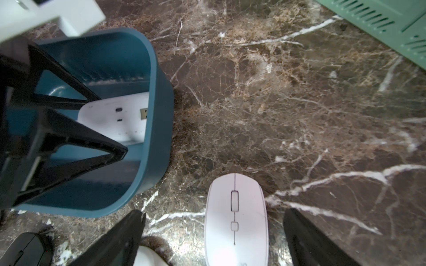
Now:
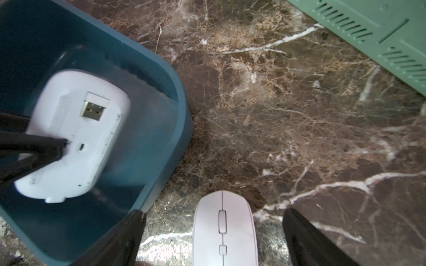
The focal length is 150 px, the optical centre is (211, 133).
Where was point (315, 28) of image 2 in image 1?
[333, 20]
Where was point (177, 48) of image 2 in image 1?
[196, 41]
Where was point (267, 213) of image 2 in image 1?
[278, 199]
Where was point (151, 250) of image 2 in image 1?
[165, 227]
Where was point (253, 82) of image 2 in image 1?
[269, 72]
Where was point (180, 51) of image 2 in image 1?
[199, 43]
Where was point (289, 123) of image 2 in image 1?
[304, 112]
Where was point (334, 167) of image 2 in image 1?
[349, 157]
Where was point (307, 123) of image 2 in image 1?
[322, 113]
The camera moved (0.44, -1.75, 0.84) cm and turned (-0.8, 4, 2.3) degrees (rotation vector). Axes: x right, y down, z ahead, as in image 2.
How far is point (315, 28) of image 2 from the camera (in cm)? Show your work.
In image 1: (333, 20)
Lens distortion: small, but non-square pixels can throw off triangulation
Estimated depth ≈ 17.3 cm
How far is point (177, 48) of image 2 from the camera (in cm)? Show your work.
In image 1: (196, 41)
Lens distortion: small, but non-square pixels can throw off triangulation
Estimated depth ≈ 19.4 cm
